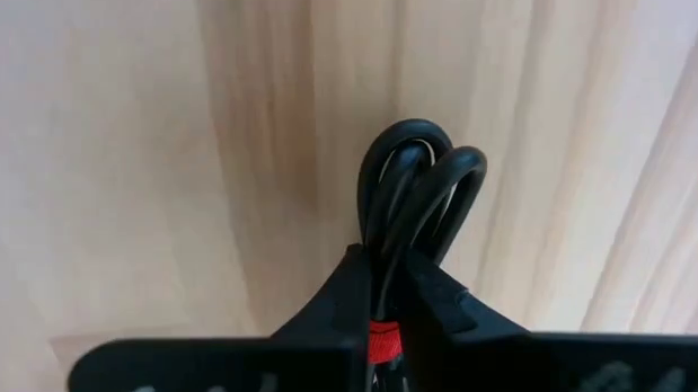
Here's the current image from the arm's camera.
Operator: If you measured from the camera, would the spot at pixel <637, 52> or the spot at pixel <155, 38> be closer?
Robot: the spot at pixel <155, 38>
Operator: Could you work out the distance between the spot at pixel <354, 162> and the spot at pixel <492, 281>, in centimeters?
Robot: about 7.7 centimetres
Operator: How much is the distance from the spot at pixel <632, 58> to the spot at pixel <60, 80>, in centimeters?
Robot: about 16.5 centimetres
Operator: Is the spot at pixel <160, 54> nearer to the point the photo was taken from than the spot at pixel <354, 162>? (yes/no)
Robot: yes
